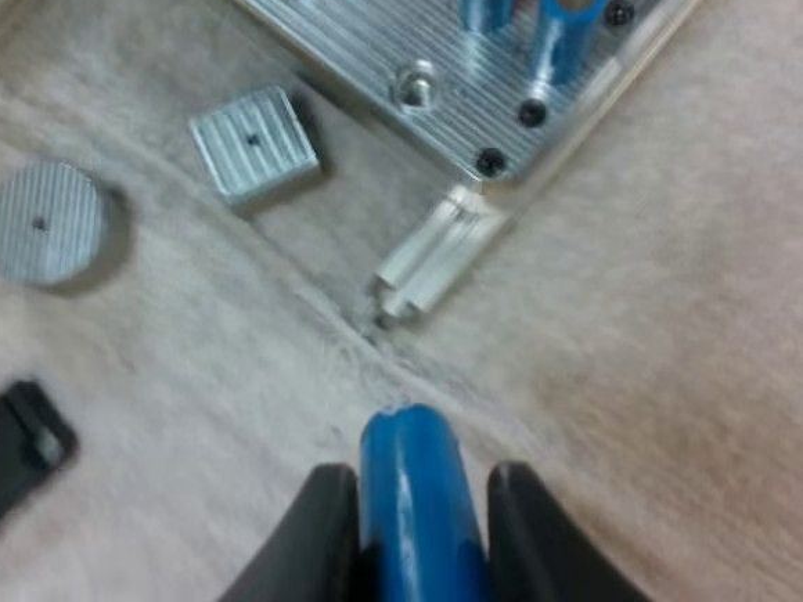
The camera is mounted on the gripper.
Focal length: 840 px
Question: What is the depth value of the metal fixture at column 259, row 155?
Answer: 32.4 cm.

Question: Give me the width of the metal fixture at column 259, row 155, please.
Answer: 3.9 cm.

